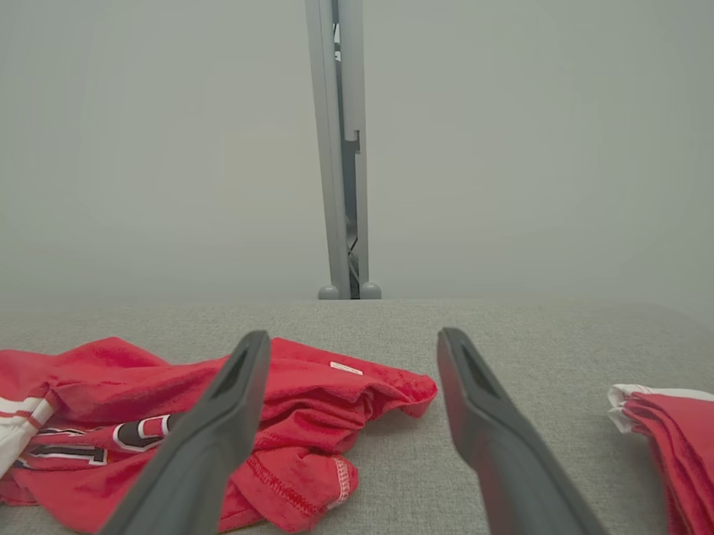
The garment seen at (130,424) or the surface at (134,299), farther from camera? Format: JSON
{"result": "surface at (134,299)"}
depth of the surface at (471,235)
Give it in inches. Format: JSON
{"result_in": 28.6}
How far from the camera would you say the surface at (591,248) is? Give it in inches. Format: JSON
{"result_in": 28.4}
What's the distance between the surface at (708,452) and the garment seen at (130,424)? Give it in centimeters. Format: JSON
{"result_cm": 30.3}
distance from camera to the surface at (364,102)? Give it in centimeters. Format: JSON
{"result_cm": 65.1}
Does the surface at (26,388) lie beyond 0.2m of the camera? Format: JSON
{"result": true}
